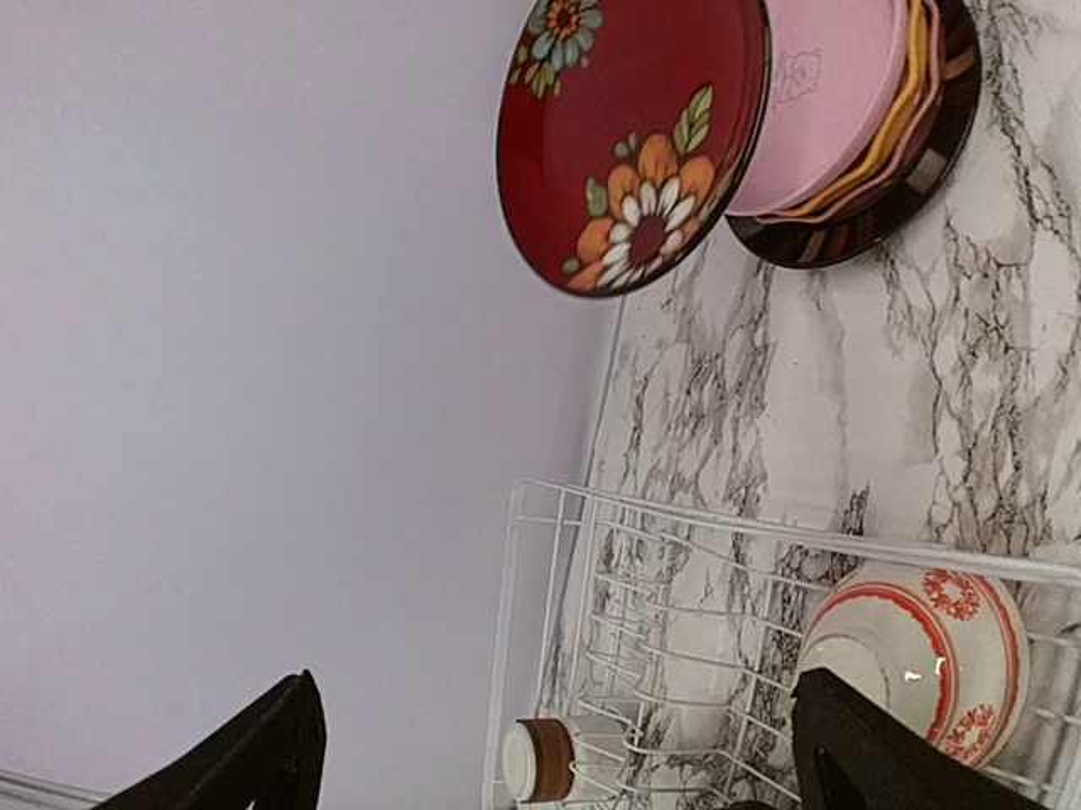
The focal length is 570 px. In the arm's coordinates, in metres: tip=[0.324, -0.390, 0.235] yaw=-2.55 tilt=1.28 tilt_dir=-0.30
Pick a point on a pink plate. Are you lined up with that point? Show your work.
Pink plate: pixel (838, 49)
Where the gripper would land if lowered straight down: (976, 636)
Gap right in the image ≈ 0.040 m, after correcting for the viewing angle (in raw pixels, the point is left of the landing spot)
Gap up in the image ≈ 0.286 m
Image right, in the arm's axes = (cos(yaw), sin(yaw)) = (cos(-2.55), sin(-2.55)) = (-0.830, -0.558)
Image up, in the arm's axes = (-sin(yaw), cos(yaw)) = (0.558, -0.830)
Move = gap right * image right + gap up * image up = 0.040 * (-0.830, -0.558) + 0.286 * (0.558, -0.830) = (0.126, -0.260) m
Goal = tip + move = (0.324, -0.390) + (0.126, -0.260) = (0.450, -0.650) m
Distance to move = sqrt(0.126^2 + (-0.260)^2) = 0.289 m
Lined up (within 0.02 m)? 0.289 >= 0.02, so no
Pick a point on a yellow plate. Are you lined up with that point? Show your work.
Yellow plate: pixel (906, 102)
Where the gripper would land if lowered straight down: (976, 636)
Gap right in the image ≈ 0.054 m, after correcting for the viewing angle (in raw pixels, the point is left of the landing spot)
Gap up in the image ≈ 0.227 m
Image right, in the arm's axes = (cos(yaw), sin(yaw)) = (cos(-2.55), sin(-2.55)) = (-0.830, -0.558)
Image up, in the arm's axes = (-sin(yaw), cos(yaw)) = (0.558, -0.830)
Move = gap right * image right + gap up * image up = 0.054 * (-0.830, -0.558) + 0.227 * (0.558, -0.830) = (0.082, -0.219) m
Goal = tip + move = (0.324, -0.390) + (0.082, -0.219) = (0.406, -0.609) m
Distance to move = sqrt(0.082^2 + (-0.219)^2) = 0.234 m
Lined up (within 0.02 m)? 0.234 >= 0.02, so no
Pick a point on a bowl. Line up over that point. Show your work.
Bowl: pixel (933, 645)
Where the gripper would land if lowered straight down: (976, 636)
Gap right in the image ≈ -0.013 m
Gap up in the image ≈ 0.000 m
Image right, in the arm's axes = (cos(yaw), sin(yaw)) = (cos(-2.55), sin(-2.55)) = (-0.830, -0.558)
Image up, in the arm's axes = (-sin(yaw), cos(yaw)) = (0.558, -0.830)
Move = gap right * image right + gap up * image up = -0.013 * (-0.830, -0.558) + 0.000 * (0.558, -0.830) = (0.011, 0.007) m
Goal = tip + move = (0.324, -0.390) + (0.011, 0.007) = (0.335, -0.383) m
Distance to move = sqrt(0.011^2 + 0.007^2) = 0.013 m
Lined up to begin with (within 0.02 m)? 0.013 < 0.02, so yes
